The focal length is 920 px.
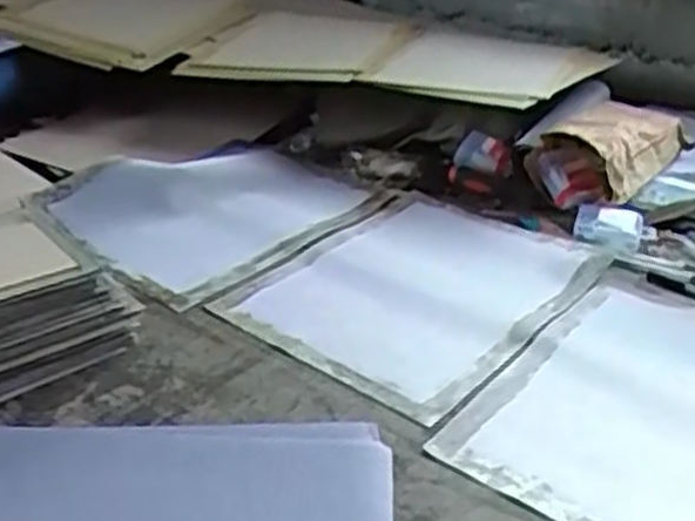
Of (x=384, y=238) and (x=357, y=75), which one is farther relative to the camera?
(x=357, y=75)

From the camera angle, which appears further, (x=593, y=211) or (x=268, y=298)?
(x=593, y=211)

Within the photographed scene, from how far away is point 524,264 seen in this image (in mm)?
927

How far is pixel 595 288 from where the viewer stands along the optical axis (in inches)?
35.65

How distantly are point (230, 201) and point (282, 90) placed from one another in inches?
8.12

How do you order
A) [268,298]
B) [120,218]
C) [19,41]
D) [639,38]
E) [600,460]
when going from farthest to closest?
[639,38] → [19,41] → [120,218] → [268,298] → [600,460]

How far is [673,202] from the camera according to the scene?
3.532 ft

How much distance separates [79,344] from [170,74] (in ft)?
1.664

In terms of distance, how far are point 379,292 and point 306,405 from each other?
17.5 cm

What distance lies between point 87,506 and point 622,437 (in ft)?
1.309

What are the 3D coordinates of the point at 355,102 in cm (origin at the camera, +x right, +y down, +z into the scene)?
(0.9, -19.4, 112.5)

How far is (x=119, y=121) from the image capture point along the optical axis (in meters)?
1.235

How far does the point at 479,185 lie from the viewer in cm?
109.6

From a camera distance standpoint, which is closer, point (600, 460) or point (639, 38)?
point (600, 460)

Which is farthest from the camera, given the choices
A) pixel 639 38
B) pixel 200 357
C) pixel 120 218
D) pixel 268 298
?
pixel 639 38

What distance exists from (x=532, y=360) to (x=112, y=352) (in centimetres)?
36.1

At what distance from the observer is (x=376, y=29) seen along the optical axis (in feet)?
4.326

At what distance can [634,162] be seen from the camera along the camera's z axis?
1.054m

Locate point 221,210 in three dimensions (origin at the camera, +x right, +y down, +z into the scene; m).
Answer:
(-0.140, -0.055, 1.017)

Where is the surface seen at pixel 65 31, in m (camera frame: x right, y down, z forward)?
(-0.314, -0.255, 1.017)

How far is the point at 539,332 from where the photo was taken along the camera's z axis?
0.834 m

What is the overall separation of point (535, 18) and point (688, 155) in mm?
412

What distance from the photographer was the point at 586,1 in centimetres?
139.7
